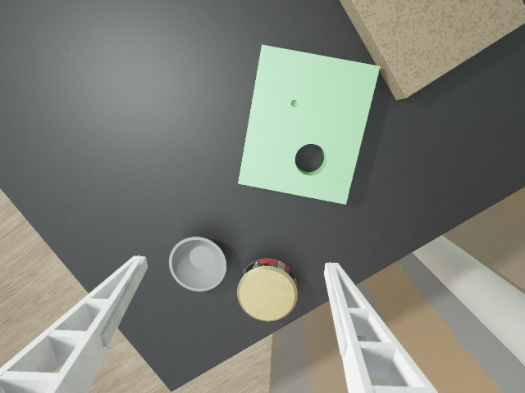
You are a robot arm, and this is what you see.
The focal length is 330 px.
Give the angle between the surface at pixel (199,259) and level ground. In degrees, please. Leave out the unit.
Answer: 0
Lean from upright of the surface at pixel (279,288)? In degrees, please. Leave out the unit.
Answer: 90
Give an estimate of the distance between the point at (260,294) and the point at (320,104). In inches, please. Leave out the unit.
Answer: 10.5
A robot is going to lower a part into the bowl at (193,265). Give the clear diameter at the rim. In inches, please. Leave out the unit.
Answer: 2.9
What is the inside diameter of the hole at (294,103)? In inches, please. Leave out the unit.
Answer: 0.4
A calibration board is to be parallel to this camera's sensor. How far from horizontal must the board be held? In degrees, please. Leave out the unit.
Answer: 13
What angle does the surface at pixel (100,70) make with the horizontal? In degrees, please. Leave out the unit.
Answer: 0
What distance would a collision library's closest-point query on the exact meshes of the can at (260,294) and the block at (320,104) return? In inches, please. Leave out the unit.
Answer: 4.1
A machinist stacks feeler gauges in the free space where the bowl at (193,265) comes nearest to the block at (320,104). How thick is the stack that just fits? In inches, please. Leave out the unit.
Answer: 3.5
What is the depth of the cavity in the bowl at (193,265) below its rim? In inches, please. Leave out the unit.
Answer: 1.0
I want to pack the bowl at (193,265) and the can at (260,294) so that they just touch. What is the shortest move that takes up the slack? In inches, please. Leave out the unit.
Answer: 0.9
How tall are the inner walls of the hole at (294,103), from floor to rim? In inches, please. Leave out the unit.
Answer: 0.2
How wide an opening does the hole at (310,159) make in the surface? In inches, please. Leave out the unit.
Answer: 1.6
